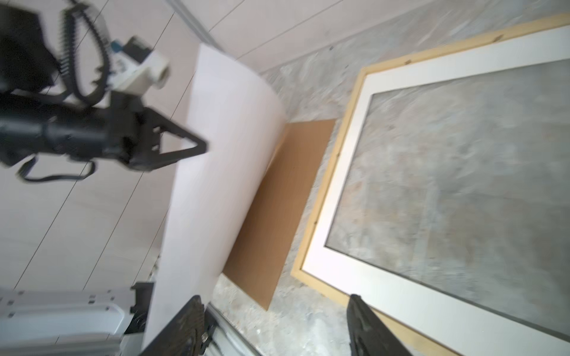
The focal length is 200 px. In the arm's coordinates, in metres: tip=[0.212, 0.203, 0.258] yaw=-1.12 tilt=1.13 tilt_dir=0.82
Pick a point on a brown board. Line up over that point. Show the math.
Brown board: pixel (258, 255)
Going straight down, the gripper lands at: (388, 313)
Gap right in the image ≈ -0.229 m
Gap up in the image ≈ 0.108 m
Image right, in the arm's axes = (cos(yaw), sin(yaw)) = (cos(-1.12), sin(-1.12)) = (0.436, -0.900)
Image up, in the arm's axes = (-sin(yaw), cos(yaw)) = (0.900, 0.436)
Move = gap right × image right + gap up × image up = -0.229 × (0.436, -0.900) + 0.108 × (0.900, 0.436) = (-0.003, 0.253) m
Target = tip + move = (0.212, 0.203) + (-0.003, 0.253) = (0.209, 0.456) m
Length of the move = √((-0.003)² + 0.253²) = 0.253 m
Lined up before moving (within 0.02 m)? 0.253 ≥ 0.02, so no
